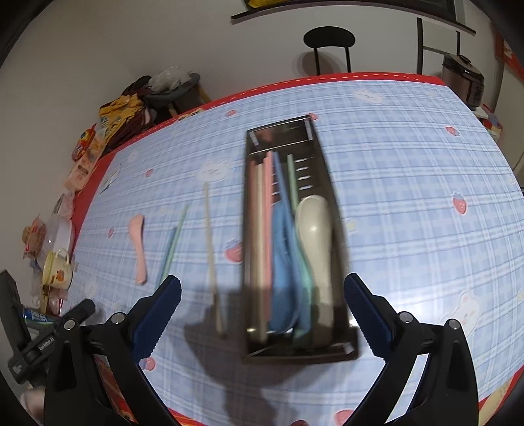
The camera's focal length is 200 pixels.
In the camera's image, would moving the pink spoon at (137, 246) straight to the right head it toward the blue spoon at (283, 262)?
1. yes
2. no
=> 1. yes
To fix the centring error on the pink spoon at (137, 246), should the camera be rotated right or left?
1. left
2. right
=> 1. left
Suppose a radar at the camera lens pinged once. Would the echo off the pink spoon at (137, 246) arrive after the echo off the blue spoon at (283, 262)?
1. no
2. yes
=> 2. yes
